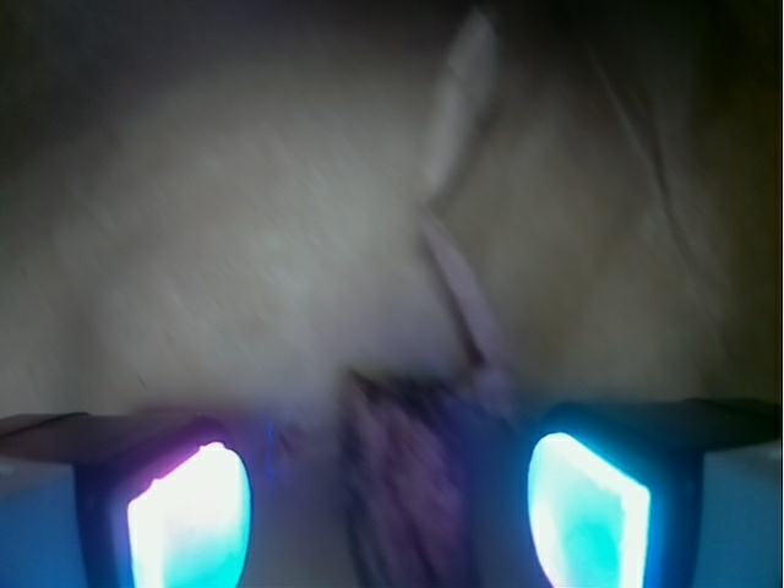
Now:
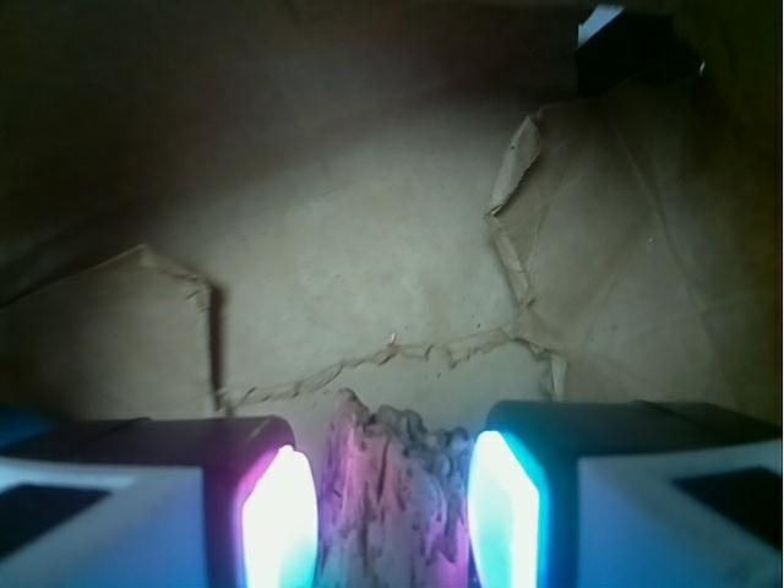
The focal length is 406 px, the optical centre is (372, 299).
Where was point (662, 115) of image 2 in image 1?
[665, 30]
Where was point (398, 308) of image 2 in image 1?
[283, 376]
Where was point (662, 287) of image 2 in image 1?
[666, 289]
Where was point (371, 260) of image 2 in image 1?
[224, 299]
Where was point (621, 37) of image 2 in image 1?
out of view
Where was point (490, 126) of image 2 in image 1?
[399, 50]
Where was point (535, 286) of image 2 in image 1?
[499, 313]
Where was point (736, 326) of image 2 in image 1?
[757, 332]
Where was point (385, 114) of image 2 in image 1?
[214, 34]
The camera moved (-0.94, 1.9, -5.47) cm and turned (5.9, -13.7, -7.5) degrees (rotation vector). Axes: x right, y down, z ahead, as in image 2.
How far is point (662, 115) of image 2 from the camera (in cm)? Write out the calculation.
In image 1: (665, 30)
Lens distortion: too large to triangulate
Depth ≈ 11.3 cm
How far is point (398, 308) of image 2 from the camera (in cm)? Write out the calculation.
In image 1: (283, 376)
Lens distortion: small
Without the rotation = (283, 376) rotated by (-5.9, 13.7, 7.5) degrees = (368, 412)
Shift in y = 412 - 308 = 104 px
Pixels from centre = 412 - 299 = 113 px
Depth = (focal length · move down - pixels from centre · move ahead) / shift = (406 · 1.9 - 113 · (-5.47)) / 104 = (771.4 - (-618.11)) / 104 = 1389.51 / 104 = 13.4 cm
